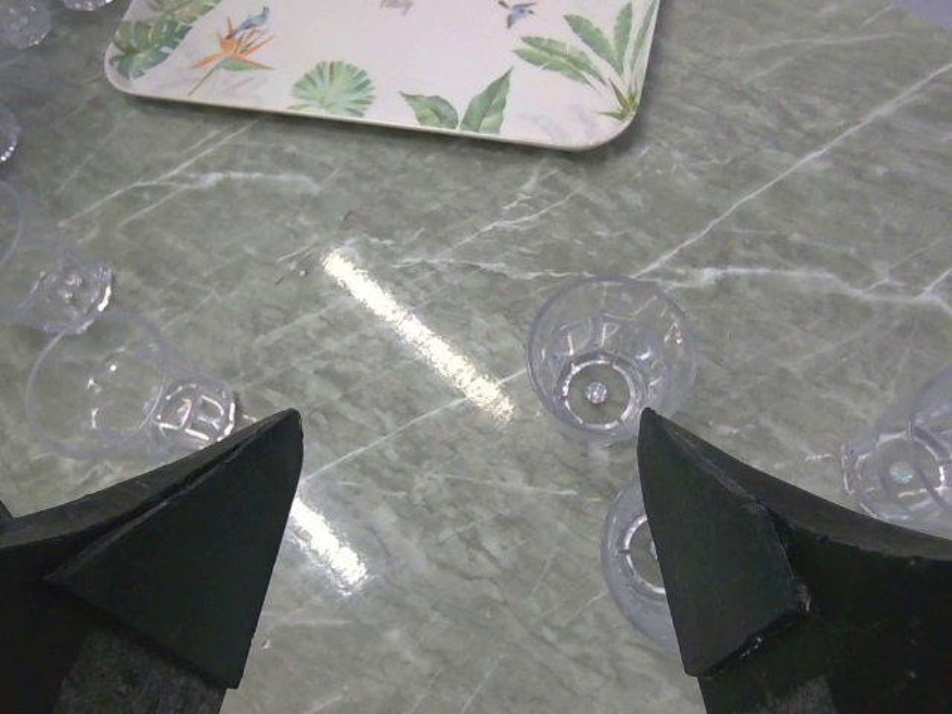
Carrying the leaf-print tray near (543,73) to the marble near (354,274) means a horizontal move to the left in the frame.
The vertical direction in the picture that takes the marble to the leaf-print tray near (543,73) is up.
